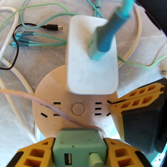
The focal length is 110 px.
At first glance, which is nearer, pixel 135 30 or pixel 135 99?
pixel 135 99

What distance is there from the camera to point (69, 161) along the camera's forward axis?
0.063m

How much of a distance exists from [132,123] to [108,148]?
2.6cm

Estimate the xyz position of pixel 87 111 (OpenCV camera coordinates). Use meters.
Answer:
(0.005, 0.030, 0.115)

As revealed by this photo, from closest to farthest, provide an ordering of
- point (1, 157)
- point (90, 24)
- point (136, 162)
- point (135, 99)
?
point (136, 162) < point (90, 24) < point (135, 99) < point (1, 157)

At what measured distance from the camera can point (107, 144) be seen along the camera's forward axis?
0.073 metres

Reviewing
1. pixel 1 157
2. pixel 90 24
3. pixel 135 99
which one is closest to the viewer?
pixel 90 24

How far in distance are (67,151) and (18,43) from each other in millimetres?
145

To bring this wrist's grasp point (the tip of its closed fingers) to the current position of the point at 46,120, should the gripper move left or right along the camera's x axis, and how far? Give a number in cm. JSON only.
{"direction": "left", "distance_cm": 2.8}

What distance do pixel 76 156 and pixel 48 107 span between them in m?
0.060

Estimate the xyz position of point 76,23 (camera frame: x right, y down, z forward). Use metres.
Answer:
(-0.004, -0.043, 0.068)

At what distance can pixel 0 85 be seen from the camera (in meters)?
0.109

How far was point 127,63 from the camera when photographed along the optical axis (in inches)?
6.42

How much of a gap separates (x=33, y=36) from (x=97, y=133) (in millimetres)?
153

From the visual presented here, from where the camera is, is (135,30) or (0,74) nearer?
(0,74)

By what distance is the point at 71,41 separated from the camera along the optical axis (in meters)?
0.066

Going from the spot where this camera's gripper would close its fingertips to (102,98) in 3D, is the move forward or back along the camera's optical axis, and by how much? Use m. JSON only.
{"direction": "forward", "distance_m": 0.030}

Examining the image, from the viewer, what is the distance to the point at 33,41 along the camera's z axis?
0.131m

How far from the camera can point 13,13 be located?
12.3 centimetres

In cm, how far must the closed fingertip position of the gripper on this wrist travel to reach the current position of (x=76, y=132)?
0.7

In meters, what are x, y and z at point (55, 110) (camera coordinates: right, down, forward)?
(-0.029, 0.028, 0.108)

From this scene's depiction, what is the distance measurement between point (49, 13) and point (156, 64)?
216 mm

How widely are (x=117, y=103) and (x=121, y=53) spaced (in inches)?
3.50

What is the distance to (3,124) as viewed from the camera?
12.5 cm

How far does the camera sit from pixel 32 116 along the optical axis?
0.442 feet

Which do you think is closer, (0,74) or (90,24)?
(90,24)

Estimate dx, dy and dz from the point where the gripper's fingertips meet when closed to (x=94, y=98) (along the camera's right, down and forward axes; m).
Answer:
(0.022, -0.033, 0.028)
